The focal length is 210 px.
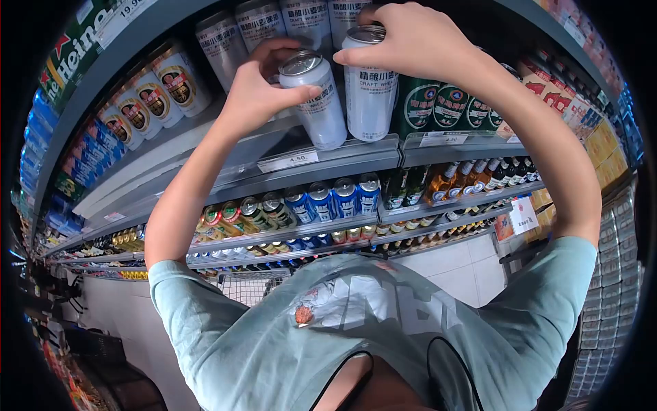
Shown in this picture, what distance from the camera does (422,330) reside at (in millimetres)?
198

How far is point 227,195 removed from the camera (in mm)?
359

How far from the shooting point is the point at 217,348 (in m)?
0.18

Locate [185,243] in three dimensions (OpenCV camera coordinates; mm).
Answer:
(-213, 45, 252)

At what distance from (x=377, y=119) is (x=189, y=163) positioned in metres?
0.25

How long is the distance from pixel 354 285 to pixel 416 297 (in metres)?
0.10

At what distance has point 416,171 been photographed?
497 millimetres

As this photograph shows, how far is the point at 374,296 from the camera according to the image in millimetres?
279

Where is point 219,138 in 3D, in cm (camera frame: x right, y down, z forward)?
(-12.2, -8.2, 19.8)

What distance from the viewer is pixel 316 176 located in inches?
14.30

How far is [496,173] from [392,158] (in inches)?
20.02

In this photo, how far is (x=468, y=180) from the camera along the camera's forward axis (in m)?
0.57

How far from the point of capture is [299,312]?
0.841 feet

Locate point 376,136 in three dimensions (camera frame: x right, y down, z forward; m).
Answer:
(0.066, -0.109, 0.281)

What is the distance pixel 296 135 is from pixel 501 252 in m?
1.76

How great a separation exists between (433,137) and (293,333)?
14.50 inches

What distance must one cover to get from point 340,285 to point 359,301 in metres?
0.05

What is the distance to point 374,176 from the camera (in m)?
0.53
